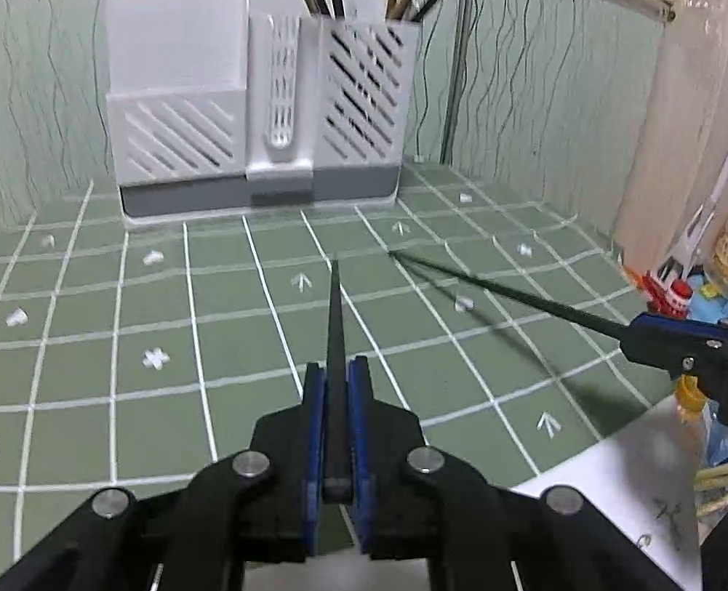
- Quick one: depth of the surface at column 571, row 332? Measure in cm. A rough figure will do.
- 28 cm.
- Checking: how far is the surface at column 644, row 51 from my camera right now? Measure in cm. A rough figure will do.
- 63 cm.
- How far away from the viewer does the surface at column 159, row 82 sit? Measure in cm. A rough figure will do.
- 28 cm.
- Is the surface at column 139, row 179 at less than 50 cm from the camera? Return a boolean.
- True
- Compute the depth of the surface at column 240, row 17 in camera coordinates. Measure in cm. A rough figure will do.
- 26 cm.
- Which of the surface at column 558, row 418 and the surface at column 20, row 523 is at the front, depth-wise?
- The surface at column 20, row 523.
